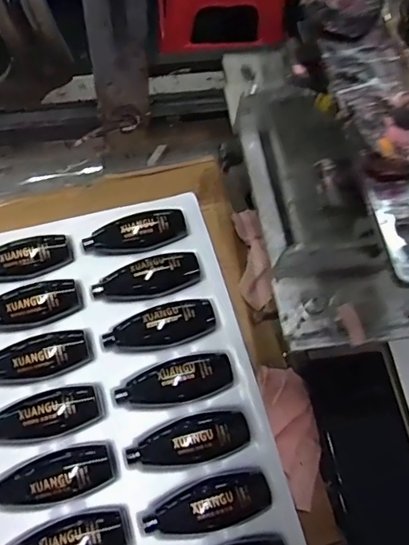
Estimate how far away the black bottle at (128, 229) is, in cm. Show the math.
Edge pixels: (82, 247), (185, 221)
Physical size ~ 10.3 cm
Size in pixels = sqrt((185 - 82)**2 + (247 - 221)**2) = 106 px
Focal length ~ 500 px
Depth = focal length * physical size / size in pixels = 500 * 10.3 / 106 = 48.6 cm
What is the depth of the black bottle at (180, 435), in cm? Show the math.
Edge pixels: (125, 458), (249, 427)
Physical size ~ 10.3 cm
Size in pixels = sqrt((249 - 125)**2 + (458 - 427)**2) = 128 px
Depth = focal length * physical size / size in pixels = 500 * 10.3 / 128 = 40.2 cm
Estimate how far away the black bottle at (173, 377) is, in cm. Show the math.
Edge pixels: (113, 397), (231, 368)
Physical size ~ 10.3 cm
Size in pixels = sqrt((231 - 113)**2 + (397 - 368)**2) = 122 px
Depth = focal length * physical size / size in pixels = 500 * 10.3 / 122 = 42.2 cm
